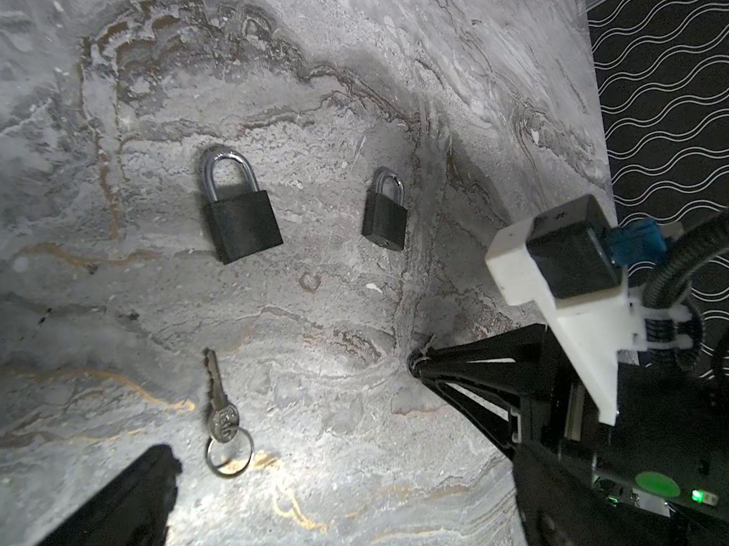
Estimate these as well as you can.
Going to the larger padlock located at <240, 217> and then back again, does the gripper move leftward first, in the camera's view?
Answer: Yes.
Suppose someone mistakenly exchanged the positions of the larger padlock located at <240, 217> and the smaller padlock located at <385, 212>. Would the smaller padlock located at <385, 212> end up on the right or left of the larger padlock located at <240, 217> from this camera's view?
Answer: Left.
